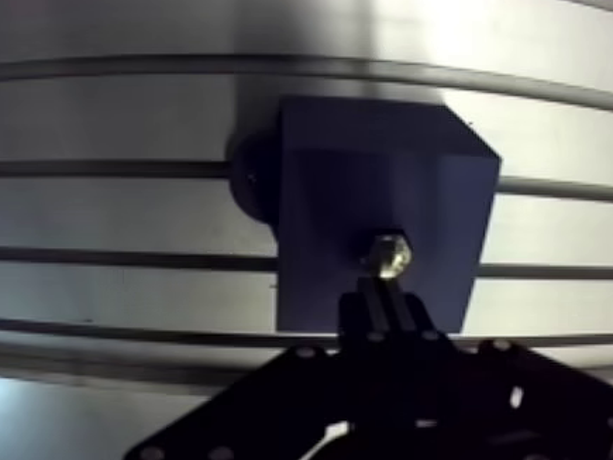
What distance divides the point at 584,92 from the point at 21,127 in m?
0.275

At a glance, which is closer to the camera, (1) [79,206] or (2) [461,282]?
(2) [461,282]

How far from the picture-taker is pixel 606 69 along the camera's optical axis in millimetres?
227

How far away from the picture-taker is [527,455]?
0.083 meters

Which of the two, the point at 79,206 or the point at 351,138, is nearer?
the point at 351,138

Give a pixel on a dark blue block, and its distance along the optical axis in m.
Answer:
(385, 202), 0.179 m

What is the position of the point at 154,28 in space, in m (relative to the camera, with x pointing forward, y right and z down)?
(0.214, -0.064, -0.086)

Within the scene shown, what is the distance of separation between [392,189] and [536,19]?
119 millimetres

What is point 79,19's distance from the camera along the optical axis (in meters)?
0.209

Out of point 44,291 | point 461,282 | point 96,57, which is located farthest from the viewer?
point 44,291

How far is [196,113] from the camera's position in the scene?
23.3 centimetres

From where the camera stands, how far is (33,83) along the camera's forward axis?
221 millimetres

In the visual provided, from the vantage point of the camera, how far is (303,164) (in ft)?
0.566

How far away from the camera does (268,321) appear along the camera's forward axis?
288 millimetres

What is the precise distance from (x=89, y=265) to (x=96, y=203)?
0.038 m

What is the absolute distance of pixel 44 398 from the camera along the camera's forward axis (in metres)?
0.296

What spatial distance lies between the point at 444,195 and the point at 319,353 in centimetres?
7.7

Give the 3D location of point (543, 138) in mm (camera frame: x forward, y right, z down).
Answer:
(244, 116, -45)
